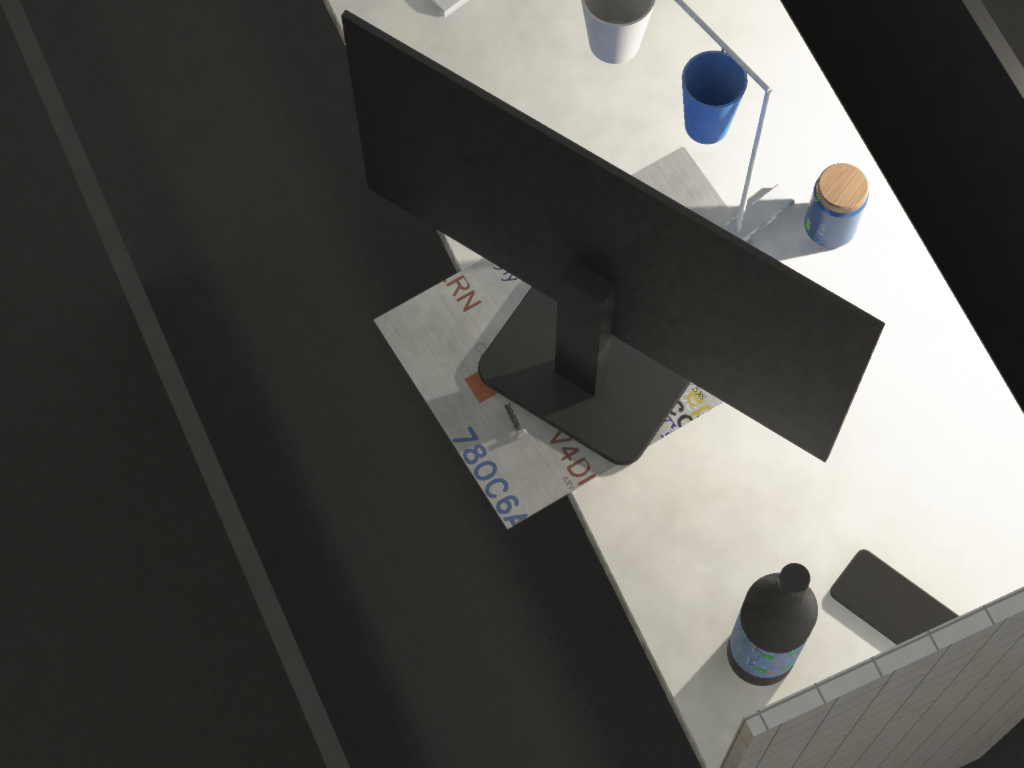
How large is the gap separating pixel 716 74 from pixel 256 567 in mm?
714

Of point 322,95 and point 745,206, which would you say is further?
point 322,95

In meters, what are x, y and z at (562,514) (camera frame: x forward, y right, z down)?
(3.240, 0.080, 0.207)

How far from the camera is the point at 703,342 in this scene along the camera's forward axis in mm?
2102

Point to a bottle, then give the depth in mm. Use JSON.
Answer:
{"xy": [773, 626], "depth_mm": 2048}

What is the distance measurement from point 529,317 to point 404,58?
1.666 feet

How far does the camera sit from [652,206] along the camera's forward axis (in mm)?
1904

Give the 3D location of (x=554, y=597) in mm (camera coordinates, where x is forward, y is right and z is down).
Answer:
(3191, 67, 334)

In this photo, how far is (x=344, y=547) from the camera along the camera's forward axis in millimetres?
3222

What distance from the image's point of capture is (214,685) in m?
3.143

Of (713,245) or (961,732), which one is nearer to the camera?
(713,245)

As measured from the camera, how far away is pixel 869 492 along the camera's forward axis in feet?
7.610

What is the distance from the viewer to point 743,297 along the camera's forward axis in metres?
1.953

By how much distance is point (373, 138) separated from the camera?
2169mm

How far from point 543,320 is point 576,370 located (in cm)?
10.1

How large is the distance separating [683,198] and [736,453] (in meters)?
0.329

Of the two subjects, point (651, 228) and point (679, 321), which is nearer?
point (651, 228)

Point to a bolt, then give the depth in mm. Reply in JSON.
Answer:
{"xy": [515, 422], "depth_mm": 2342}

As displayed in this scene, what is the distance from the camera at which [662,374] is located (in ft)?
7.746
